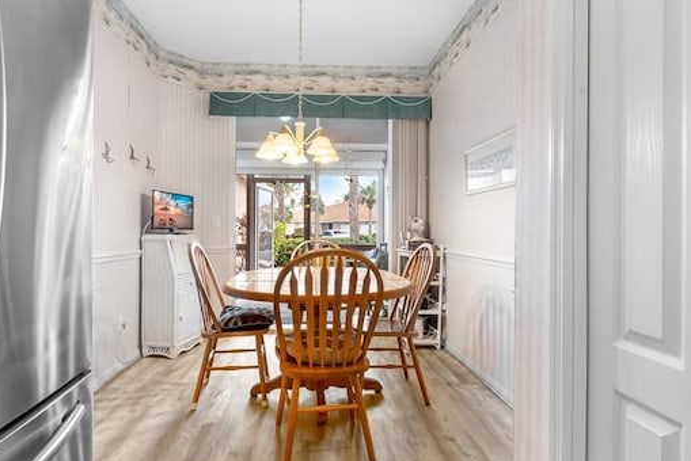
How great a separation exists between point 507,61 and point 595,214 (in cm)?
213

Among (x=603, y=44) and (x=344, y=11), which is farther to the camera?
(x=344, y=11)

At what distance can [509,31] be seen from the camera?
2714 mm

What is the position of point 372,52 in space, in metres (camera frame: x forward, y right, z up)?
(3.98, 0.25, 1.72)

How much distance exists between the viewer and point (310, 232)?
6350 mm

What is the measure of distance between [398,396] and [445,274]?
4.88 ft

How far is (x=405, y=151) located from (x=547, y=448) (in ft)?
12.1

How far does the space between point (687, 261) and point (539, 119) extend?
0.46 m

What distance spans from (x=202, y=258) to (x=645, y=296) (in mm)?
2468

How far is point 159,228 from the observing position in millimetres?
3503

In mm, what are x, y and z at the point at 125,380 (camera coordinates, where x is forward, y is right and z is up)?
(2855, -1564, -1062)

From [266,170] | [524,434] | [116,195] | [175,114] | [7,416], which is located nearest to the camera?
[7,416]

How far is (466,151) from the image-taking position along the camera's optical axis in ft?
11.3

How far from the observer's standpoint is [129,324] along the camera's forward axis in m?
3.24

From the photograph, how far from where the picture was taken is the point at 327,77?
4361mm

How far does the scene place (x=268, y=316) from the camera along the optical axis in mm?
2558

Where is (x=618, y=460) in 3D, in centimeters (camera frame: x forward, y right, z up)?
(93, 58, -49)

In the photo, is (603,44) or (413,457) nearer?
(603,44)

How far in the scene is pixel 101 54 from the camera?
9.18ft

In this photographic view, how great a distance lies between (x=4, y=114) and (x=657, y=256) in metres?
1.16

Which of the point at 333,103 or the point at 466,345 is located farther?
the point at 333,103

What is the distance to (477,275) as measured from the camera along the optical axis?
10.7ft

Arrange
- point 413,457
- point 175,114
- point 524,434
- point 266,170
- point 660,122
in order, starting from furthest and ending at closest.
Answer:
1. point 266,170
2. point 175,114
3. point 413,457
4. point 524,434
5. point 660,122
